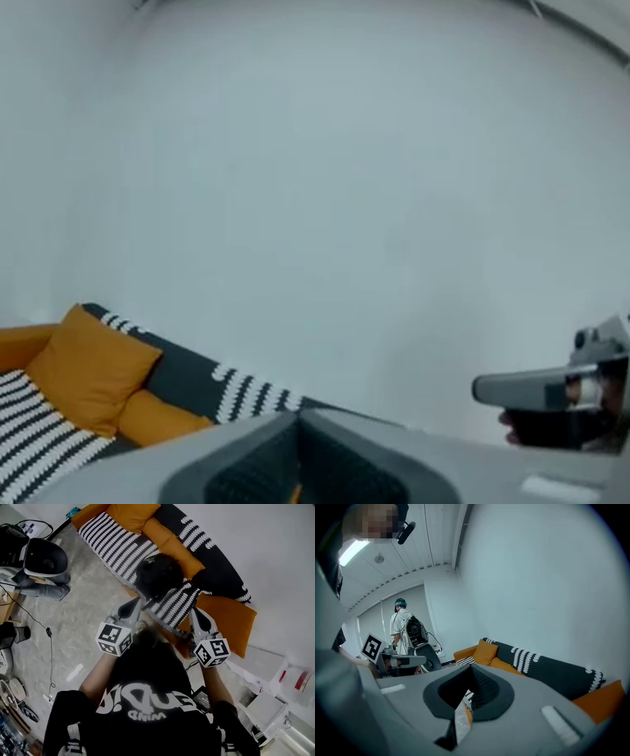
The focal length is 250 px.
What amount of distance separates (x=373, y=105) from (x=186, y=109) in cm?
78.2

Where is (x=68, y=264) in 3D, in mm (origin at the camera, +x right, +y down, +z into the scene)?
(-1180, 22, 881)

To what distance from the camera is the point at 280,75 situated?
3.144 feet

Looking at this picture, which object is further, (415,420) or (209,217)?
(209,217)

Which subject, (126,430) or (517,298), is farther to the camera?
(517,298)

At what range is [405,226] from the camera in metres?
0.791

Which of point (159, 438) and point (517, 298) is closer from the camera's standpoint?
point (159, 438)

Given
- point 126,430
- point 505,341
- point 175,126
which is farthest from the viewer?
point 175,126

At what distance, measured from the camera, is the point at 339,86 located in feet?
3.017

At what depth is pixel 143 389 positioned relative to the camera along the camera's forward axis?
647 millimetres

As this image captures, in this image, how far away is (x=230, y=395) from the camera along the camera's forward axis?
0.668m

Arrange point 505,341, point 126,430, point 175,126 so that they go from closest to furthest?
point 126,430 → point 505,341 → point 175,126

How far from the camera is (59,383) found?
1.644 ft

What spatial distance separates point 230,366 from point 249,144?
0.807m

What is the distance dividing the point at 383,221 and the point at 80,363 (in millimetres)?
1127

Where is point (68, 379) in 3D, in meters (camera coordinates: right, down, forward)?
(-0.805, 0.394, 0.523)

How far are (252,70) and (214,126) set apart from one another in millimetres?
320

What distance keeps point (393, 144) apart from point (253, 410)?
99.3 centimetres

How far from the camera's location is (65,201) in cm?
94.4

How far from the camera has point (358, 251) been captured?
0.787 meters

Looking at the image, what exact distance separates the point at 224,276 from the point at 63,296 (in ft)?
2.978

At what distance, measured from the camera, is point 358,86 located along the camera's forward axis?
0.913 meters

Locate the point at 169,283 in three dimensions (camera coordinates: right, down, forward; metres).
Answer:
(-0.537, 0.106, 0.827)
